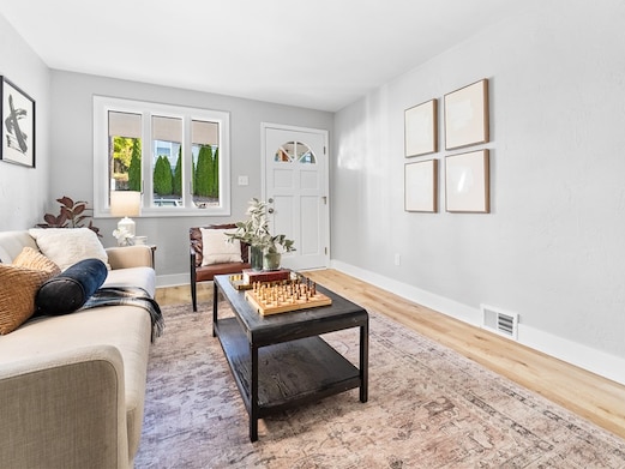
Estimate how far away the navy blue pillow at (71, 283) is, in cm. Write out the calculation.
Endpoints: (37, 311), (107, 267)
Actual span: about 39.1 cm
Span in pixels = sqrt((107 - 37)^2 + (311 - 267)^2) = 83 px
Focal length: about 320 px
Distance = focal length * actual span / span in pixels = 320 * 39.1 / 83 = 150.7 cm
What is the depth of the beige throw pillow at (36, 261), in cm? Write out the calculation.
Endpoints: (15, 257), (60, 270)
Actual span: about 24.1 cm
Span in pixels = sqrt((60 - 15)^2 + (270 - 257)^2) = 47 px
Distance = focal length * actual span / span in pixels = 320 * 24.1 / 47 = 164.1 cm
